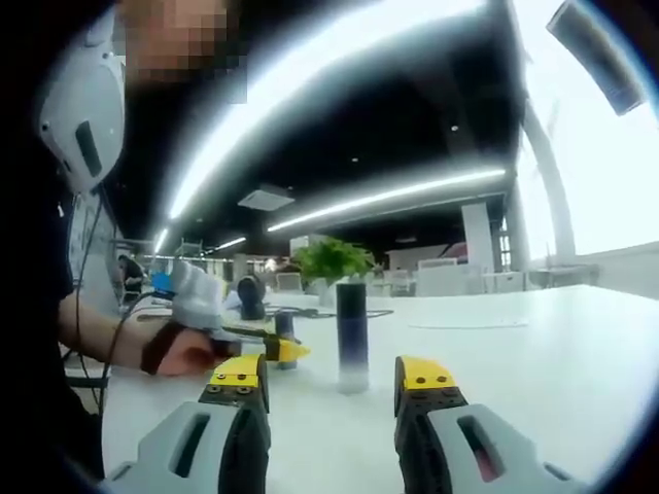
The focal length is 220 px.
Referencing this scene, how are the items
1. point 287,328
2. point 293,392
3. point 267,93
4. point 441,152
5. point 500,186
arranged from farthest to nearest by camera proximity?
point 500,186 → point 441,152 → point 267,93 → point 287,328 → point 293,392

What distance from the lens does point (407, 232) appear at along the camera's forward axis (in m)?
4.96

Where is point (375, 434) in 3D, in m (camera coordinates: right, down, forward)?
(0.030, 0.147, 0.130)

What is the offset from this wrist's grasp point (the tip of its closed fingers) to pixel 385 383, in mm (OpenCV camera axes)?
(45, 100, 96)

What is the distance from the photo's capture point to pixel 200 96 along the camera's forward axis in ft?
4.68

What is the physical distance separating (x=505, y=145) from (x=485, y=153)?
378 millimetres

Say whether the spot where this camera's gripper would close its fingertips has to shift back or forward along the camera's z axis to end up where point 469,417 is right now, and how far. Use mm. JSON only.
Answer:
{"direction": "back", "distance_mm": 79}

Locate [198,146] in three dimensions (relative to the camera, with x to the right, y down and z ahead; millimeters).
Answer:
(-1821, -1390, 2145)

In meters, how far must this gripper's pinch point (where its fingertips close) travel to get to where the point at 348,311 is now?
0.09

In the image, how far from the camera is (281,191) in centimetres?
369.3

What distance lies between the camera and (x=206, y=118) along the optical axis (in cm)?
175.7

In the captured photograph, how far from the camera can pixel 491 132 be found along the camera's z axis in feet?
6.78

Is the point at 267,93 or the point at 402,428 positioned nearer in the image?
the point at 402,428

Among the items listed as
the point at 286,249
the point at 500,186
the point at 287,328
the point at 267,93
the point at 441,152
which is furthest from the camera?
the point at 286,249

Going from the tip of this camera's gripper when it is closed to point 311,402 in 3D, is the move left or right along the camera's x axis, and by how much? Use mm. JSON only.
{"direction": "left", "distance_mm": 40}

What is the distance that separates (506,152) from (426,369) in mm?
3841

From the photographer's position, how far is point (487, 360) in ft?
0.72

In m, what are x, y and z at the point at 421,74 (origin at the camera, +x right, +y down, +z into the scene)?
(0.798, -1.726, 1.453)

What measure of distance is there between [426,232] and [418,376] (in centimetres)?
516.5

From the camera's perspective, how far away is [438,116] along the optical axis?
2.01 meters

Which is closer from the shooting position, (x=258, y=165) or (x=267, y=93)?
(x=267, y=93)

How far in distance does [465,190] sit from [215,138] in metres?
4.33

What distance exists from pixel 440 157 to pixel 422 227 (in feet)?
7.34

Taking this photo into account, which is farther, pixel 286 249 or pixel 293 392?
pixel 286 249

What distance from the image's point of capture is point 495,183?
3.30m

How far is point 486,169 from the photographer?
9.295 feet

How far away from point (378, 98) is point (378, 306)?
2.12m
